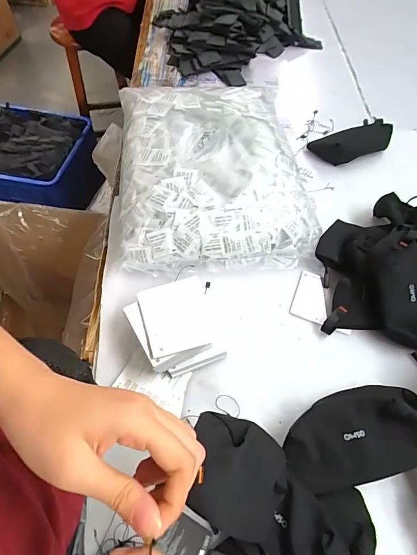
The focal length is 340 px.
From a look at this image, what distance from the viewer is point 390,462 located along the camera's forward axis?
1.400ft

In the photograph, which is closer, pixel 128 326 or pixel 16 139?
pixel 128 326

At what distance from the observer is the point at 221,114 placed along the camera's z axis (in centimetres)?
68.7

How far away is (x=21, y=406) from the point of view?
201mm

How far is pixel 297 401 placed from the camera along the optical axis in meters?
0.509

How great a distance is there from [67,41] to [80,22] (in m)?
0.153

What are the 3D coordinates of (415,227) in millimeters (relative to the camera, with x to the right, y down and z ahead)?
(342, -83, 571)

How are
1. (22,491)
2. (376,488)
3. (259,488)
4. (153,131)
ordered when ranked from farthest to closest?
(153,131) → (376,488) → (259,488) → (22,491)

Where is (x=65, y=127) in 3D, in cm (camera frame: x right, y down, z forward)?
(-62.0, -65.0, 149.6)

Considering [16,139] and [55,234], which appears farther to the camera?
[16,139]

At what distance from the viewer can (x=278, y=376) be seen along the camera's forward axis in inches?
20.75

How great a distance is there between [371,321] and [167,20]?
1.098m

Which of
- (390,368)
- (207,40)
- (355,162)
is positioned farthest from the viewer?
(207,40)

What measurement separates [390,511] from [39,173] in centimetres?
143.9

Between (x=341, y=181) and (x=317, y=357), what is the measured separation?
420 millimetres

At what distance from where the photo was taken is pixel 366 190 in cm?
77.5

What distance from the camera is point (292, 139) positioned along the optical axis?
2.784 ft

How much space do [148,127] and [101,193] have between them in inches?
33.21

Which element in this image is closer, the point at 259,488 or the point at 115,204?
the point at 259,488

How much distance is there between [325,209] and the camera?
0.739 meters

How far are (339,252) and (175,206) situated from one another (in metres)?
0.293

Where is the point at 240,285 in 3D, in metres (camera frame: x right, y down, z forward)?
(0.055, 0.013, 0.588)

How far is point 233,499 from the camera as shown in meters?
0.316
